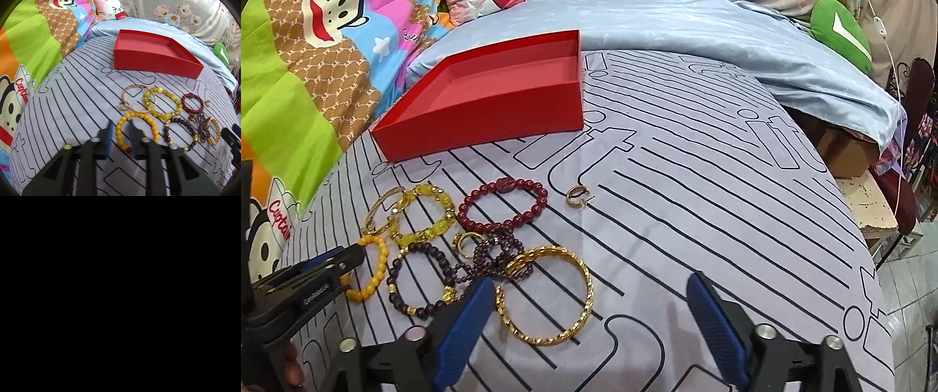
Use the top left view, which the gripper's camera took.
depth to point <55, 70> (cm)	20.1
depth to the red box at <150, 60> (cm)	17.6
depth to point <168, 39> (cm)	31.5
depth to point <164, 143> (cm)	11.1
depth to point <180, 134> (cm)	11.7
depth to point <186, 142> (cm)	10.8
